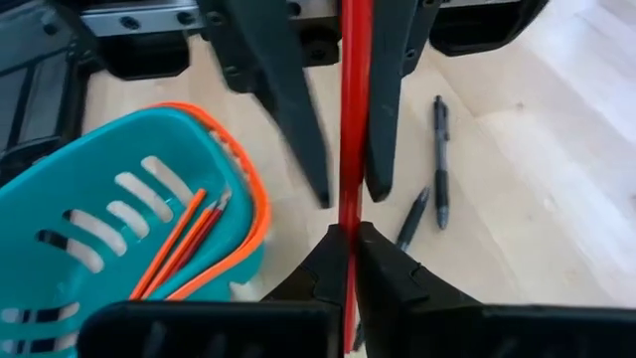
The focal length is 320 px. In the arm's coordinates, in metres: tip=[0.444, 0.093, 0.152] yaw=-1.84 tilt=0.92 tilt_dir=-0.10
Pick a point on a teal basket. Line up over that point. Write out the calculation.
Teal basket: pixel (74, 262)
Where the gripper would land: (350, 238)
Offset right in the image ≈ -0.279 m
Offset up in the image ≈ 0.051 m, ignoring height (the point only appears below the landing spot because of the viewpoint)
Image right, in the arm's axes = (cos(yaw), sin(yaw)) = (cos(-1.84), sin(-1.84)) = (-0.266, -0.964)
Image up, in the arm's axes = (-sin(yaw), cos(yaw)) = (0.964, -0.266)
Move = offset right · image right + offset up · image up = -0.279 · (-0.266, -0.964) + 0.051 · (0.964, -0.266) = (0.123, 0.255) m
Goal = tip + move = (0.444, 0.093) + (0.123, 0.255) = (0.567, 0.348) m
Distance to move = √(0.123² + 0.255²) = 0.283 m
Already lined up (within 0.02 m)? 0.283 ≥ 0.02, so no
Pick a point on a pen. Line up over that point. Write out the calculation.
Pen: pixel (442, 137)
Where the gripper would land: (350, 238)
Offset right in the image ≈ 0.072 m
Offset up in the image ≈ 0.150 m
Image right, in the arm's axes = (cos(yaw), sin(yaw)) = (cos(-1.84), sin(-1.84)) = (-0.266, -0.964)
Image up, in the arm's axes = (-sin(yaw), cos(yaw)) = (0.964, -0.266)
Move = offset right · image right + offset up · image up = 0.072 · (-0.266, -0.964) + 0.150 · (0.964, -0.266) = (0.125, -0.109) m
Goal = tip + move = (0.444, 0.093) + (0.125, -0.109) = (0.569, -0.016) m
Distance to move = √(0.125² + (-0.109)²) = 0.166 m
Already lined up (within 0.02 m)? 0.166 ≥ 0.02, so no
